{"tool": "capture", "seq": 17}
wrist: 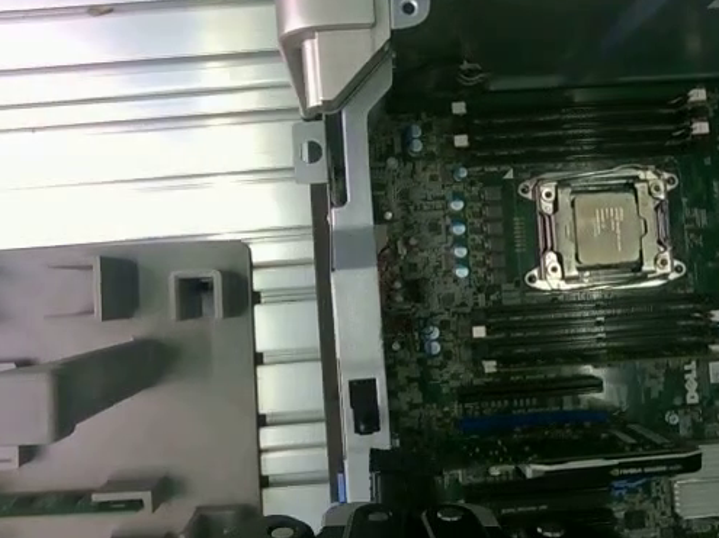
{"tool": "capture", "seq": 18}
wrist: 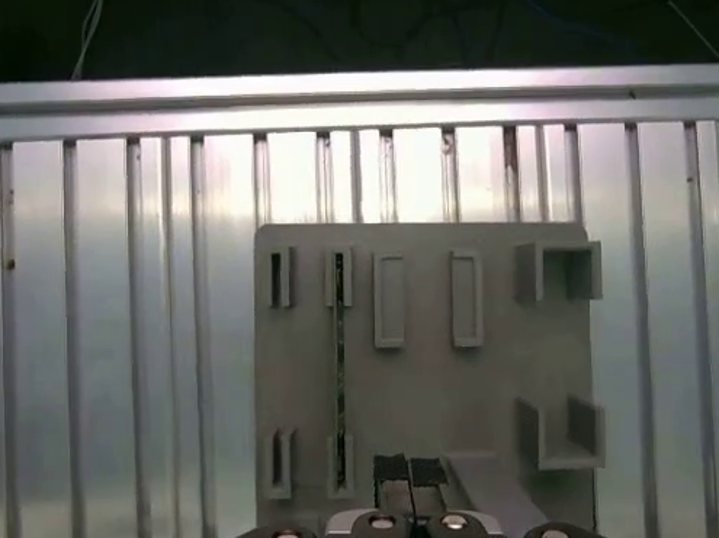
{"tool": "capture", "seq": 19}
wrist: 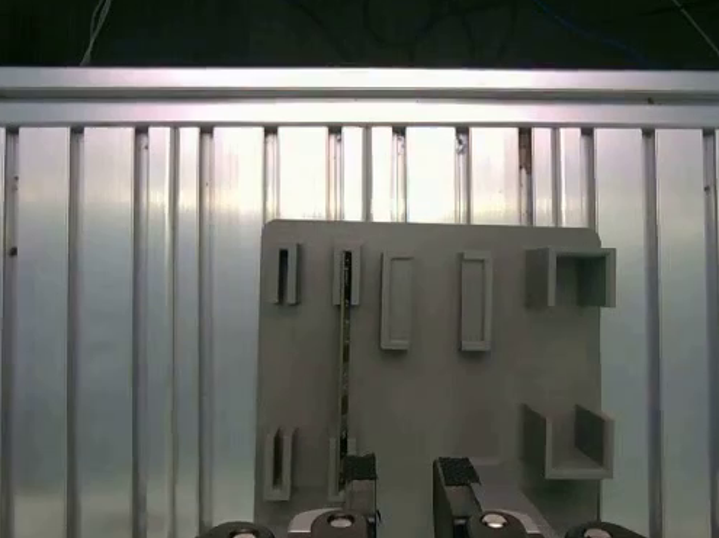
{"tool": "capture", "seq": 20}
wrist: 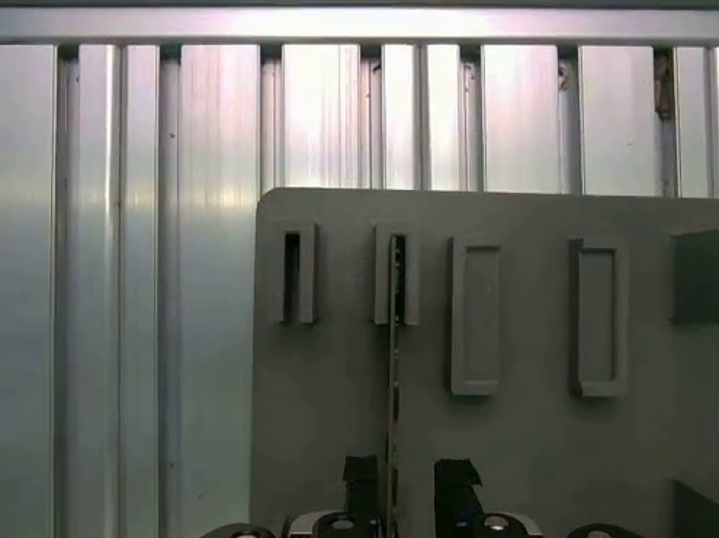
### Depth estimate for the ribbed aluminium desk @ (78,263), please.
Roughly 0.22 m

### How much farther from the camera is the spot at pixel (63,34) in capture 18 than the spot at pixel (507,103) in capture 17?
0.80 m

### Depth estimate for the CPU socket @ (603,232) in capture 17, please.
Roughly 0.35 m

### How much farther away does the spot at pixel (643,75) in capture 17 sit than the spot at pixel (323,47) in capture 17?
Roughly 0.14 m

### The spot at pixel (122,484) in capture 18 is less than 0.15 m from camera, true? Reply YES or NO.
NO

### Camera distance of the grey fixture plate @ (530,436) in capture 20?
Roughly 0.22 m

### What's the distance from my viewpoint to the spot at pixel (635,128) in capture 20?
Roughly 0.23 m

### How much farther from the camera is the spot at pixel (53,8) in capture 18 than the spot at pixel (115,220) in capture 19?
0.80 m

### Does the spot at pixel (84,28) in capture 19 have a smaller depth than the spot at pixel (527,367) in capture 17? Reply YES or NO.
NO

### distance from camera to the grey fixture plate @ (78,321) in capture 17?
Roughly 0.37 m

